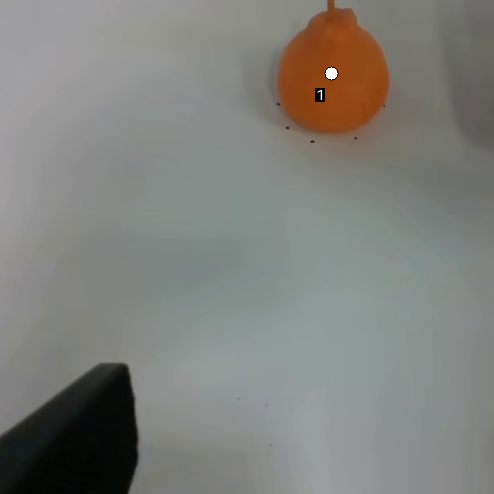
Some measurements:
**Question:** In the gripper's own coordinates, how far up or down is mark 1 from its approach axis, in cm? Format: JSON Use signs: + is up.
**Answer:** {"up_cm": 4.8}

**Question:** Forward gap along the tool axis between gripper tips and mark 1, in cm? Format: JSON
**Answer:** {"result_cm": 32.1}

